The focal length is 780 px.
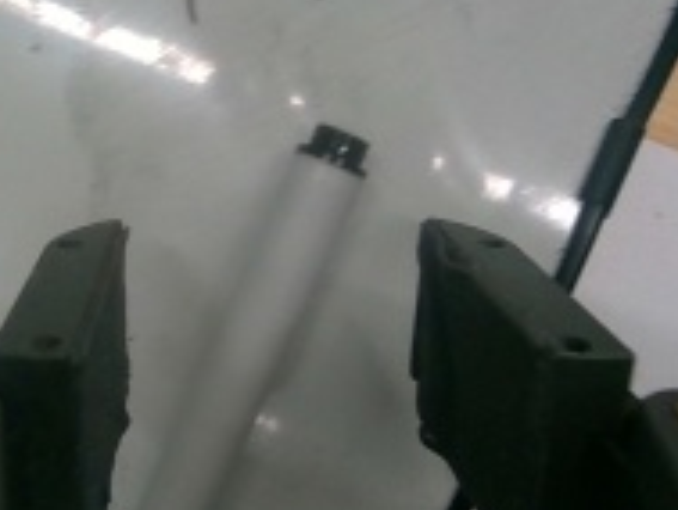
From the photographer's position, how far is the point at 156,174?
0.365 ft

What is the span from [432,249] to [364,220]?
0.022 m

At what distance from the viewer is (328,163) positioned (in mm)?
112

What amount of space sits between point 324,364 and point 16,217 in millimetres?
51

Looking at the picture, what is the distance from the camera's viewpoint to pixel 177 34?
11.1 centimetres

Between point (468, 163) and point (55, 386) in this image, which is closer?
point (55, 386)

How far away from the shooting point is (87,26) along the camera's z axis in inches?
4.34

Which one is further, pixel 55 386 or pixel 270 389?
pixel 270 389

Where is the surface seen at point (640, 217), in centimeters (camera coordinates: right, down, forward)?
(10.6, -1.4, 30.1)

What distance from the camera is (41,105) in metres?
0.110

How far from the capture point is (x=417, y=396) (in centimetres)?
11.4

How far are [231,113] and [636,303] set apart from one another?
20.2cm

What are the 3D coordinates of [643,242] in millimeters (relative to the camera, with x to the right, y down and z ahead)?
(104, -5, 294)

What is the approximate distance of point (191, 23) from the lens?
11.1 cm

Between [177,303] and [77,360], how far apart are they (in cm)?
4.3

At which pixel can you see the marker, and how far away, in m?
(245,350), 0.113 m

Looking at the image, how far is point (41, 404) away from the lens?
0.069m
